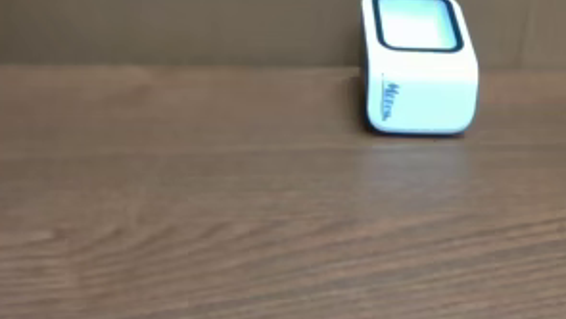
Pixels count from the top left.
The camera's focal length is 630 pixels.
Q: How distant is the spot at pixel (515, 229) from the spot at pixel (146, 131) in cm? No need to be exact. Digits only.
A: 29
Q: How distant is the spot at pixel (16, 66) from the spot at pixel (131, 164) in cm? No need to be exact. Digits only.
A: 22
Q: How distant is the spot at pixel (89, 83) from the spot at pixel (183, 227) in cm? No need to be exact. Digits only.
A: 24
Q: Could you check which is nearer to the camera, the spot at pixel (515, 229) or the spot at pixel (131, 164)?
A: spot at pixel (515, 229)
Q: Who's closer to the camera, the spot at pixel (146, 131) or the spot at pixel (183, 227)?
A: spot at pixel (183, 227)
Q: How far away does the spot at pixel (89, 83) sit from the point where this was shot in cm? No need to be exact. Digits only.
A: 58
Q: In this picture, how far from the camera is the spot at pixel (265, 41) in cm? No need to be exact. Digits only.
A: 62
Q: Tell me the distance from the camera to the spot at pixel (16, 66). (in cm) No need to be exact. Digits only.
A: 61
